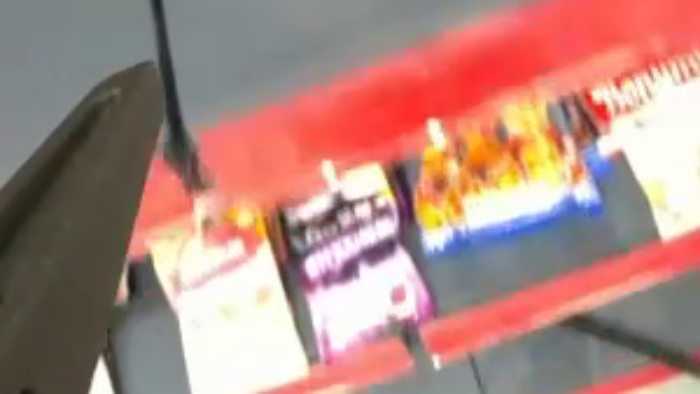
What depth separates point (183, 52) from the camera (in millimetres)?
342

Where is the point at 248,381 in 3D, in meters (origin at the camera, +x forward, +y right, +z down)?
(0.715, -0.089, 0.165)

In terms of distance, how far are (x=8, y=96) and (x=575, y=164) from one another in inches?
18.26

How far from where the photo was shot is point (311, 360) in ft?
2.315

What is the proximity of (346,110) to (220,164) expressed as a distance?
0.060m

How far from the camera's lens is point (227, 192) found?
34.2 centimetres

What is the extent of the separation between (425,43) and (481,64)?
25mm

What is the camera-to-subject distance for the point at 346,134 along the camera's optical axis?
324mm

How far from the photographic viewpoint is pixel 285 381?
2.333 ft

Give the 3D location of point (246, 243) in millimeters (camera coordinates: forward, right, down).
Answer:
(724, -94, 42)

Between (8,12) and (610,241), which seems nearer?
(8,12)

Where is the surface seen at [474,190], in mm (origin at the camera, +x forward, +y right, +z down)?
(676, 112, -6)

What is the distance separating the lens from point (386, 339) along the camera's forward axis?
26.96 inches

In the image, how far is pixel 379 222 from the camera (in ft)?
2.333

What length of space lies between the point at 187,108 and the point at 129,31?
0.199 feet

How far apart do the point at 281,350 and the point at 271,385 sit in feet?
0.108

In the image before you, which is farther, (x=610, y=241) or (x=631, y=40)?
(x=610, y=241)

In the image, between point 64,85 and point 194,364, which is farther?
point 194,364

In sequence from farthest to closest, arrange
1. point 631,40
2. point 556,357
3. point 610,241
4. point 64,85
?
point 556,357 > point 610,241 > point 64,85 > point 631,40

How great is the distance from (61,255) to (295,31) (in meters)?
0.247

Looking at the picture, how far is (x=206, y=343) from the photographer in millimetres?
728

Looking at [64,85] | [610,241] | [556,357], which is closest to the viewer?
[64,85]

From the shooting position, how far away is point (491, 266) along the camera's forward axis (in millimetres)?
679
